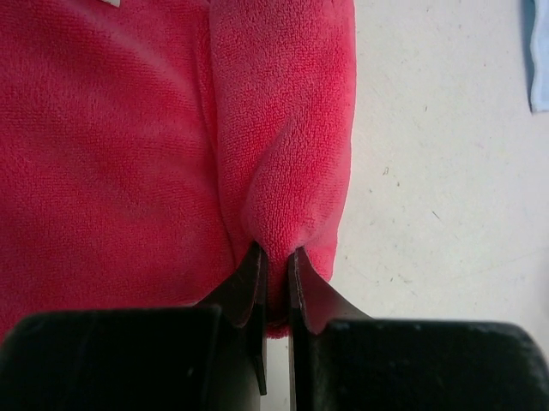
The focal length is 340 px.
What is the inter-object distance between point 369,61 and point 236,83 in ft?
0.388

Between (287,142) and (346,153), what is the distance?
0.032 metres

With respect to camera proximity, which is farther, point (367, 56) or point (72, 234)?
point (367, 56)

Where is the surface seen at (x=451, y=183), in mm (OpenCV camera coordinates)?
(139, -22, 273)

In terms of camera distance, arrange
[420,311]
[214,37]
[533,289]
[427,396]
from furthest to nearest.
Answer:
1. [533,289]
2. [420,311]
3. [214,37]
4. [427,396]

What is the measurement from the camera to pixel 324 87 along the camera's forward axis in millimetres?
150

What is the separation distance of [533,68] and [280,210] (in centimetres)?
35.3

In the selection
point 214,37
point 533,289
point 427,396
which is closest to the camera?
point 427,396

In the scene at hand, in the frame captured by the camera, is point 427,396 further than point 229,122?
No

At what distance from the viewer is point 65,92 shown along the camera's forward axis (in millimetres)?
136

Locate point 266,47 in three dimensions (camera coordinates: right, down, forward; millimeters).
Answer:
(-7, -72, 148)

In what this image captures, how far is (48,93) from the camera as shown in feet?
0.435

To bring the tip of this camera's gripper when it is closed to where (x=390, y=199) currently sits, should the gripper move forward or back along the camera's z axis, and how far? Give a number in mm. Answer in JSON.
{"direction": "forward", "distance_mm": 89}

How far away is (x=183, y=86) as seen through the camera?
0.158m

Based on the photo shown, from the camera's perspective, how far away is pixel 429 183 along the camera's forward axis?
0.259 meters

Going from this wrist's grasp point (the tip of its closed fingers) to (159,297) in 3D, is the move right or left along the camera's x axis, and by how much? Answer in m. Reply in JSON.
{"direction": "left", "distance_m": 0.055}

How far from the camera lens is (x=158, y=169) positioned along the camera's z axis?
0.506ft

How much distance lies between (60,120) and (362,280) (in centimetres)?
19.0

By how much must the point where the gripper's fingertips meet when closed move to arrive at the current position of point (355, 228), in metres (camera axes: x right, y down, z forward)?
(0.050, -0.006, 0.074)

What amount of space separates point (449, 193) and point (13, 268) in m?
0.281

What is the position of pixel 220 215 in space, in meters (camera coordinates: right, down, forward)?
(-0.030, 0.002, 0.168)

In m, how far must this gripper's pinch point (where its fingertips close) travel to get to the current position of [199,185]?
0.051

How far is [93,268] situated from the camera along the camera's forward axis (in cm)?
14.2

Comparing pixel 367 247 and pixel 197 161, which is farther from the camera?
pixel 367 247

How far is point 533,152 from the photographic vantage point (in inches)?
13.33

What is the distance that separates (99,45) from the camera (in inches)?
5.48

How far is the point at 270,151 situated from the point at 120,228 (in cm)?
7.4
